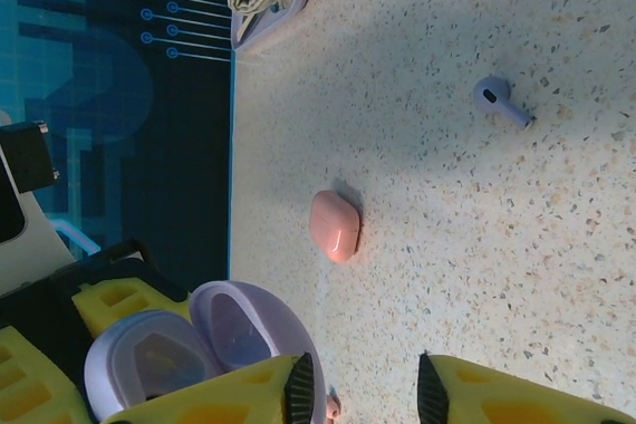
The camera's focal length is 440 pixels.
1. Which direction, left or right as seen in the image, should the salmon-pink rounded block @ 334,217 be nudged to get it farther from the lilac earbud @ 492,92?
left
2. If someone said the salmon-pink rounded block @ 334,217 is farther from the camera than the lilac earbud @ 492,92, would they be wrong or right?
right
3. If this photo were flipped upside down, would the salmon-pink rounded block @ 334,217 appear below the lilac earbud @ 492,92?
no
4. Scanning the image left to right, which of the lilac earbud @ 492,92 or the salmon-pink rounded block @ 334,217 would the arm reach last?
the lilac earbud
